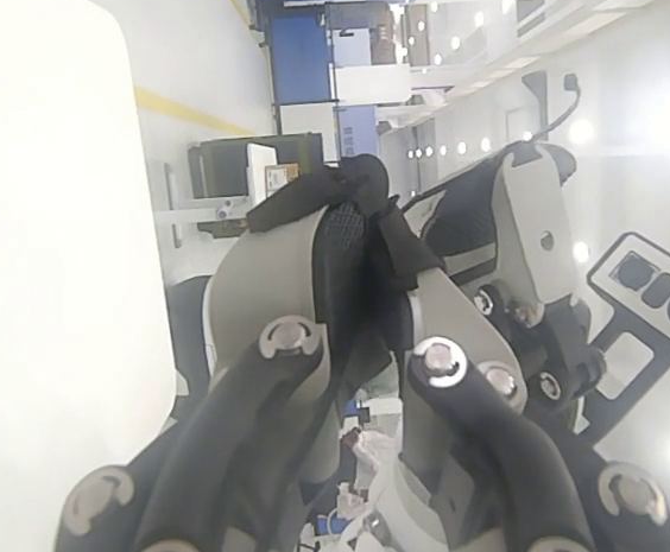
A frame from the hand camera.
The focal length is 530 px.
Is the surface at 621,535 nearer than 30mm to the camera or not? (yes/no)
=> No
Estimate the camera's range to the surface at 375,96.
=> Somewhere near 6575mm.
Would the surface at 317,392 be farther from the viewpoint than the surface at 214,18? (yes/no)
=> No
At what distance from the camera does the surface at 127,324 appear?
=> The surface at 127,324 sits about 733mm away.
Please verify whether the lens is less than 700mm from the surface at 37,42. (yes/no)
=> Yes
